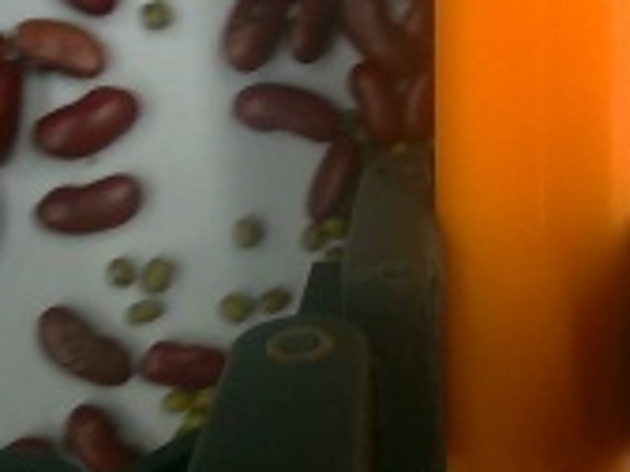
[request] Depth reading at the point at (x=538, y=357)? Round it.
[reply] 7 cm
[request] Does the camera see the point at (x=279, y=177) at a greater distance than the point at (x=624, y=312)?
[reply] Yes
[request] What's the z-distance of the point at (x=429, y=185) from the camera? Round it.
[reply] 8 cm
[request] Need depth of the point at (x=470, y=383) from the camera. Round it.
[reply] 7 cm
